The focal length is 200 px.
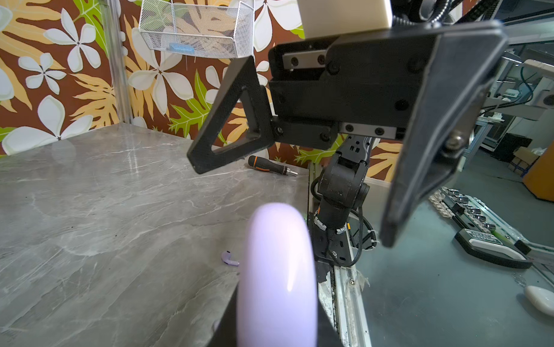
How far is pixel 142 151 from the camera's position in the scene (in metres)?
0.584

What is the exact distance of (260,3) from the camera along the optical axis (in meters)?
0.551

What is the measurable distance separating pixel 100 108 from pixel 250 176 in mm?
586

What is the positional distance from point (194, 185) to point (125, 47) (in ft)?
1.872

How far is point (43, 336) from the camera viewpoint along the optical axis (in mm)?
217

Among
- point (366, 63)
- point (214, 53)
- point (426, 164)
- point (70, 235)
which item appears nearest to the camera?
point (426, 164)

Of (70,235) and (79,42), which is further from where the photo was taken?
(79,42)

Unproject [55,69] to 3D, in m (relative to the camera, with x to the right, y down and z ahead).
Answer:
(-0.608, -0.266, 0.534)

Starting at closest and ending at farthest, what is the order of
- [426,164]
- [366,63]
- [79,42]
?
[426,164] < [366,63] < [79,42]

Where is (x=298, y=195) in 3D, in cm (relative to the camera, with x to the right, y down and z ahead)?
(5.5, 5.6, 54.3)

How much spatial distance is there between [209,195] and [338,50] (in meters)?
0.424

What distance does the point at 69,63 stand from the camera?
56.2 centimetres

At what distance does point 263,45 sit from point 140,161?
46.5cm

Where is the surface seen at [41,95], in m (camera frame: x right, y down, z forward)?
(-0.625, -0.193, 0.516)

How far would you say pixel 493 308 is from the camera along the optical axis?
1.176 feet

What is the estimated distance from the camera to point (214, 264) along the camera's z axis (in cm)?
32.9

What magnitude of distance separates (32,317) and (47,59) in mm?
611

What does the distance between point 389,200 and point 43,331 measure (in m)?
0.368

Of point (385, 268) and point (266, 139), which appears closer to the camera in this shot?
point (266, 139)

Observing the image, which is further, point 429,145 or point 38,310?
point 38,310

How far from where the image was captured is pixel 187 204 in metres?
0.435

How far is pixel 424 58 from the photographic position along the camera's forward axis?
0.316 ft

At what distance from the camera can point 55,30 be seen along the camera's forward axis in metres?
0.512
